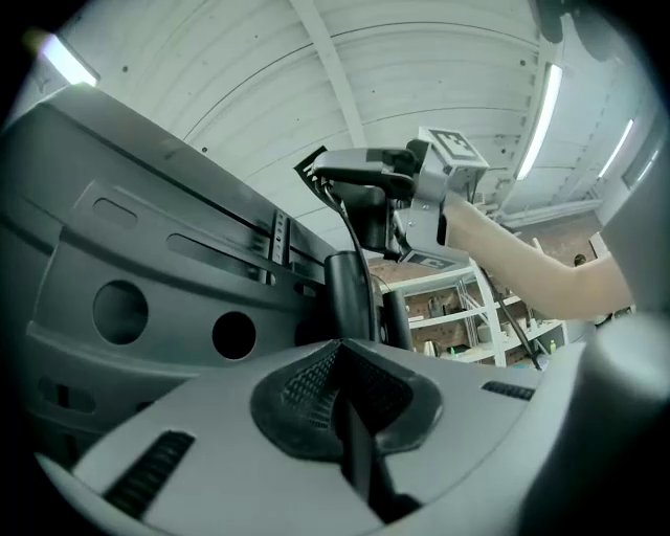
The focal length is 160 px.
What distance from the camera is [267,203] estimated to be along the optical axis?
31.6 cm

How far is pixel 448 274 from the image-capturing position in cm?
145.9

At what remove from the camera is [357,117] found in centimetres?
89.0

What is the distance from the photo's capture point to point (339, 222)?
2174 mm

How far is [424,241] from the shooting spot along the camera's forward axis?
0.127 m

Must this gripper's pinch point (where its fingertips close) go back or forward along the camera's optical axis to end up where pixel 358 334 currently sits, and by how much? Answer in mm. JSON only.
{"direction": "forward", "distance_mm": 28}

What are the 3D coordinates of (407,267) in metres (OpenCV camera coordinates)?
(1.068, 0.039, 2.300)

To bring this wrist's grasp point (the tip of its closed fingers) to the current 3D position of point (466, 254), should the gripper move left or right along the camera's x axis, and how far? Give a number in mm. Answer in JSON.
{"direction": "right", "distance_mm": 106}

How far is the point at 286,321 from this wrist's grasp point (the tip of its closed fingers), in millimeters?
53

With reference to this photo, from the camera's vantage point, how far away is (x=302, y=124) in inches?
40.89

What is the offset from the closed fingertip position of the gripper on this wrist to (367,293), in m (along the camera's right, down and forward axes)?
(0.022, -0.025, 0.044)

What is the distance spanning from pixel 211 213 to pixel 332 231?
2.225m

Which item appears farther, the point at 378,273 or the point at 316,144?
the point at 378,273

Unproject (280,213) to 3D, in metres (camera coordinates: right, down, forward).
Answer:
(-0.097, -0.088, 0.254)

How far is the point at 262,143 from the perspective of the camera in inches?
45.04

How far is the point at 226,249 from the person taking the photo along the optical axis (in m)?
0.099

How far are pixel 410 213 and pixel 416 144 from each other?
0.239 ft

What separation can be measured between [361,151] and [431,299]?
1.715 metres

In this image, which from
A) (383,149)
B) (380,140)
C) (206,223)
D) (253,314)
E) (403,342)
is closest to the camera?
(253,314)

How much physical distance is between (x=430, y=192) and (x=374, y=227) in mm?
78

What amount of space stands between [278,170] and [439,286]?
2342mm

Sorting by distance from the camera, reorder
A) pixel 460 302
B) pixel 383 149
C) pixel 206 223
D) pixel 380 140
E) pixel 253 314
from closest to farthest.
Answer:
pixel 253 314
pixel 383 149
pixel 206 223
pixel 380 140
pixel 460 302

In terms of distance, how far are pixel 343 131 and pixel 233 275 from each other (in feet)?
5.073

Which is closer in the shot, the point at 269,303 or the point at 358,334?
the point at 269,303

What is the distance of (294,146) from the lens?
121.2 centimetres

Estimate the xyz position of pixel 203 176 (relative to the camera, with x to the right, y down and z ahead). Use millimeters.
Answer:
(-209, -139, 185)
